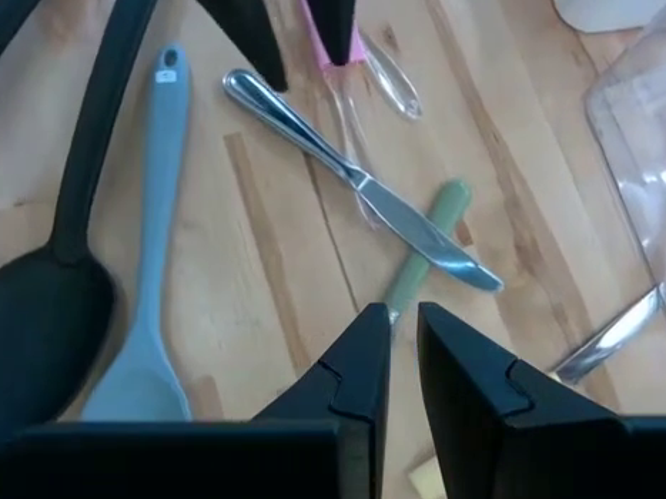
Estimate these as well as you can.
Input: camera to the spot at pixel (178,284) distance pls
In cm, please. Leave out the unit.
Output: 27.0
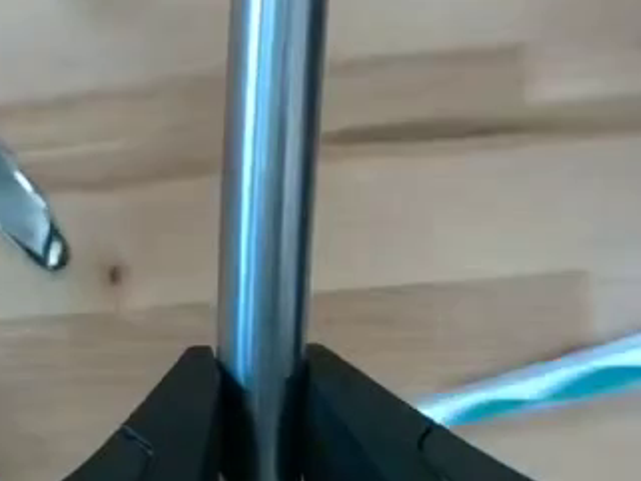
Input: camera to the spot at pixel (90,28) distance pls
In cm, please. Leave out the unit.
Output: 15.9
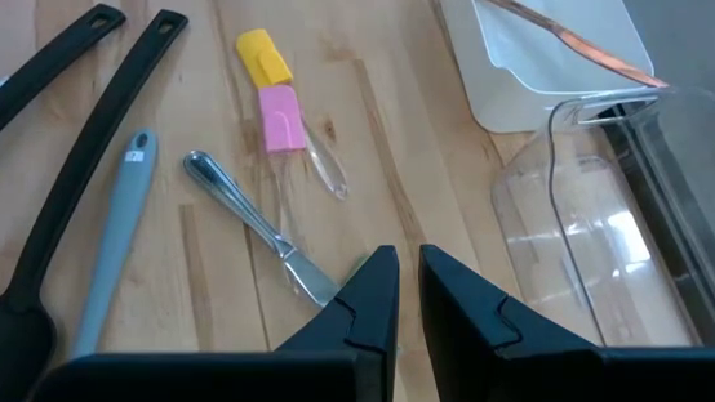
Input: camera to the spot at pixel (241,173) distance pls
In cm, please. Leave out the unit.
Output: 33.3
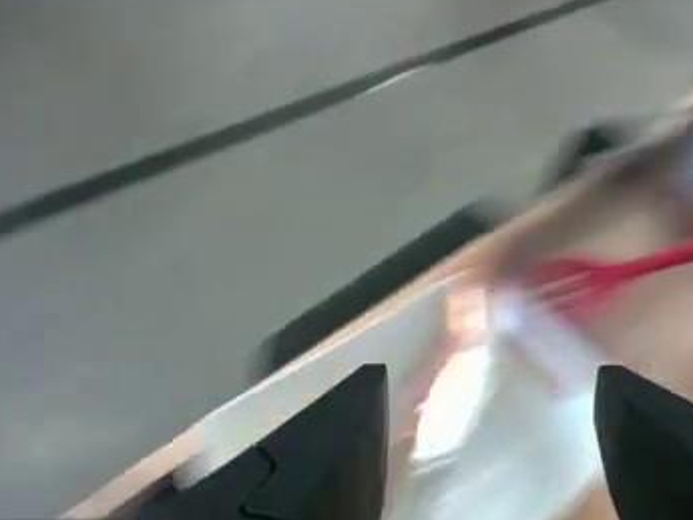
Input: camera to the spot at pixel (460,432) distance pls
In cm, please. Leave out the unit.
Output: 36.5
